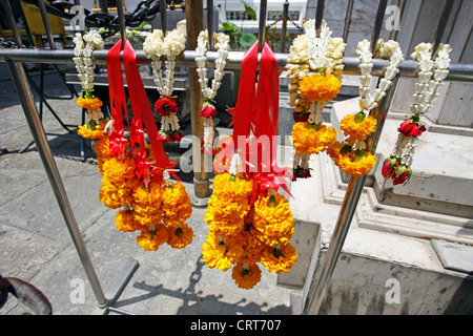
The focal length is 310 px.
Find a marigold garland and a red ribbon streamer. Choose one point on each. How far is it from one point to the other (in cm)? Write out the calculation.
Marigold garland: at (138, 163), depth ≈ 70.5 cm
Red ribbon streamer: at (260, 119), depth ≈ 60.2 cm
Difference in the image plane ≈ 28.7 cm
Depth difference = 70.5 − 60.2 = 10.3 cm
Distance = √(difference in the image plane² + depth difference²) = √(28.7² + 10.3²) = 30.5 cm
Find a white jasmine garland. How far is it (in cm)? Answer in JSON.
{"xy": [423, 95], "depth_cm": 51.9}
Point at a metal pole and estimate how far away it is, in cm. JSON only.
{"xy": [54, 172], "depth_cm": 82.2}
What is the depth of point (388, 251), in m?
0.907
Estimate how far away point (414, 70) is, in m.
0.522
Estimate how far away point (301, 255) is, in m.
1.086
